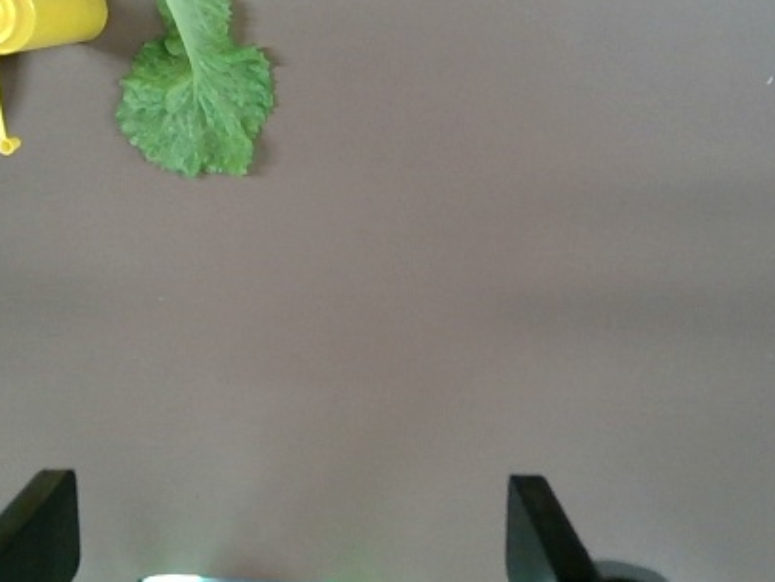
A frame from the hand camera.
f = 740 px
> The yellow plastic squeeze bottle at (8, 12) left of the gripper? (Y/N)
Y
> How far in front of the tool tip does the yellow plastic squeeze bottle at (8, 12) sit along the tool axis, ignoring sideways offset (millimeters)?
264mm along the approach axis.
